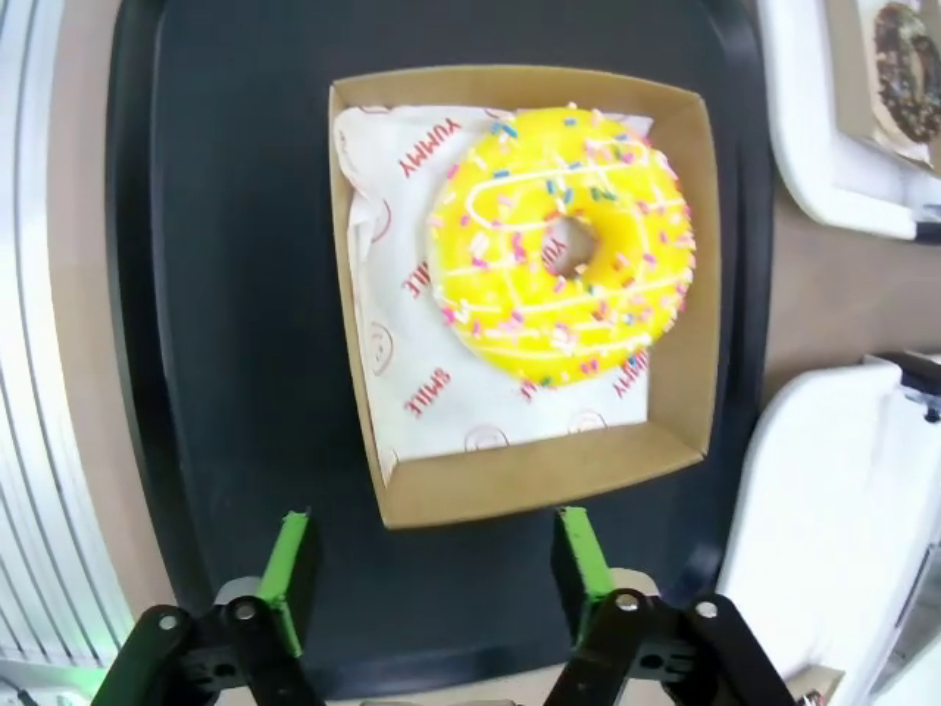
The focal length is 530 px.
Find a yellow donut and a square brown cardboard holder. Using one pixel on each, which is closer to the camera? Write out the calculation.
Yellow donut: pixel (547, 165), depth ~ 15.6 cm
Square brown cardboard holder: pixel (497, 481), depth ~ 19.0 cm
Depths: 15.6 < 19.0
Closer to the camera: yellow donut
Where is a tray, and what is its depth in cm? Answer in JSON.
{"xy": [224, 283], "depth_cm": 17.2}
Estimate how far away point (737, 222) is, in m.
0.216
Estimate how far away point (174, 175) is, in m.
0.158
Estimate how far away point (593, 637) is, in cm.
8.7
